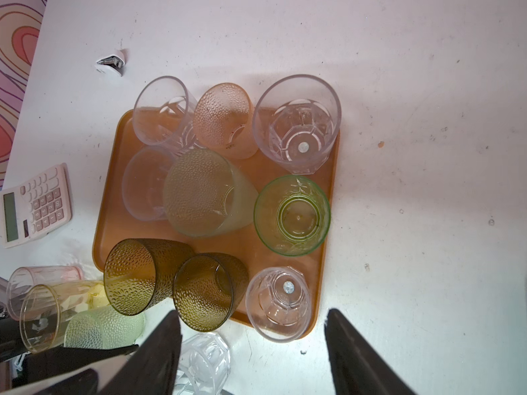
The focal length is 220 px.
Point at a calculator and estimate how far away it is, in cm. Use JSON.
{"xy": [34, 205], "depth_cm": 44.8}
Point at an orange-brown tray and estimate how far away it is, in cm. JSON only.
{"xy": [241, 242], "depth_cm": 30.9}
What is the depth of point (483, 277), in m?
0.220
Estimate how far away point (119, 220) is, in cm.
39.0
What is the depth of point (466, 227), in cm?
23.0
